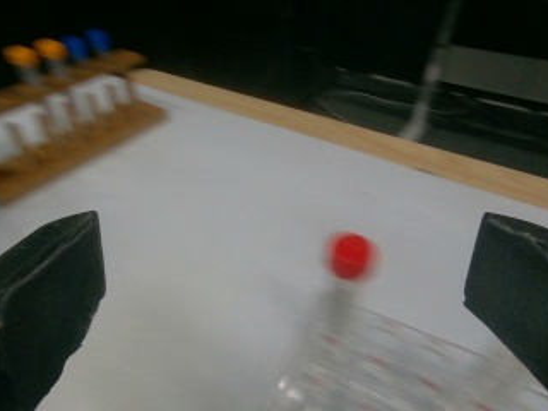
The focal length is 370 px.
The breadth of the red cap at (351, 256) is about 1.9 centimetres.
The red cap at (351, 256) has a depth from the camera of 16.1 centimetres.
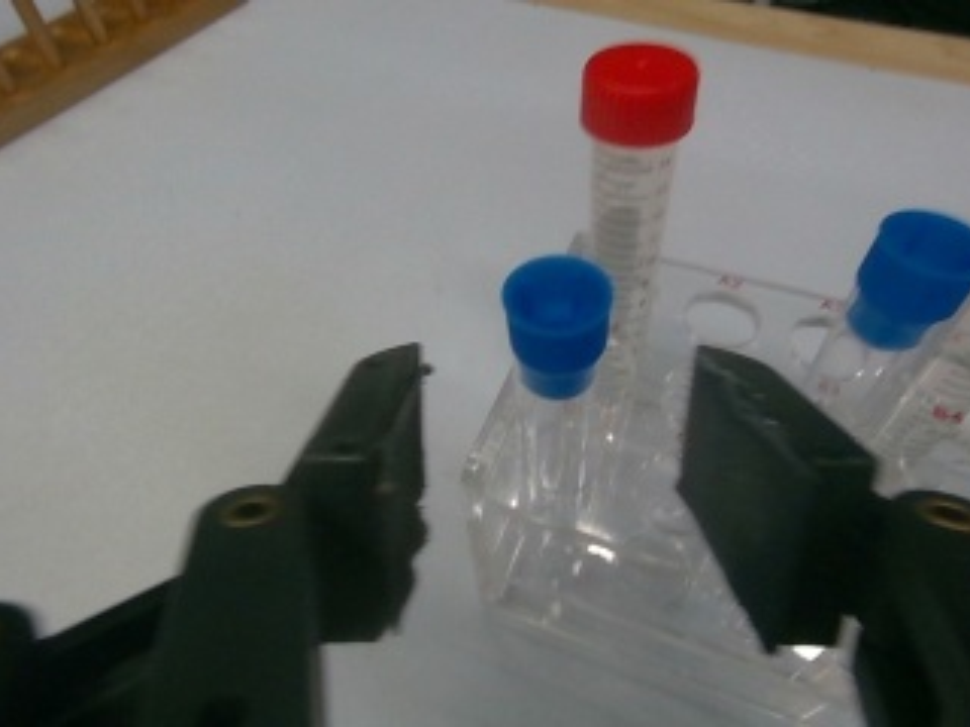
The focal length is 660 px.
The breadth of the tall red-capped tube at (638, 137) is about 1.9 centimetres.
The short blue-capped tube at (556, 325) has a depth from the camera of 9.5 centimetres.
